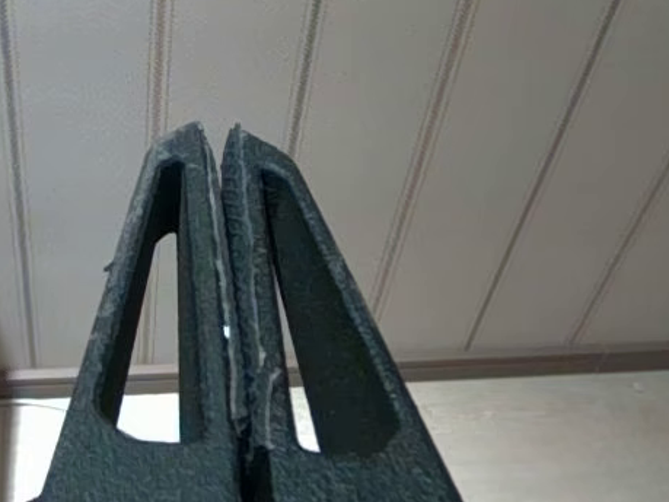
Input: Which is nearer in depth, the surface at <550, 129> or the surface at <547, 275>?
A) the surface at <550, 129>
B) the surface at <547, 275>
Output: A)
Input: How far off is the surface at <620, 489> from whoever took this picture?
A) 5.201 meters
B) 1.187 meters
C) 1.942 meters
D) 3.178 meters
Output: B)
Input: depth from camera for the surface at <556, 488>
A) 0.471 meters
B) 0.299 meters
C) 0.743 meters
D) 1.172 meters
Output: D)
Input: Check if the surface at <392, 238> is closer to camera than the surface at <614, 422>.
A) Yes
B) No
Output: A)
